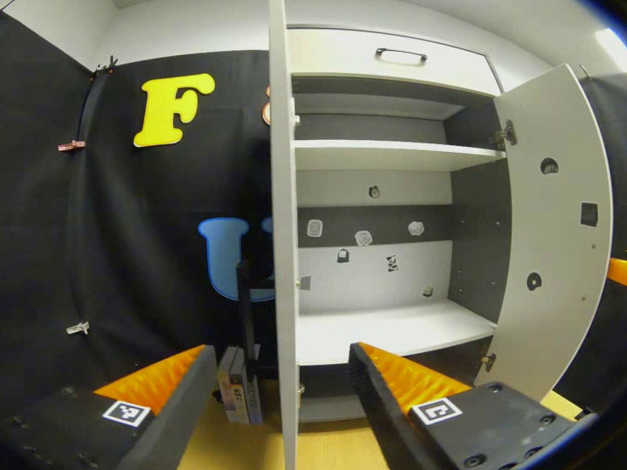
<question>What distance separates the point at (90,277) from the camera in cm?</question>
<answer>67 cm</answer>
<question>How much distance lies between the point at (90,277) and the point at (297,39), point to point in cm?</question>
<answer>94 cm</answer>
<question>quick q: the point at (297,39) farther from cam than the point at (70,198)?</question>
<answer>no</answer>
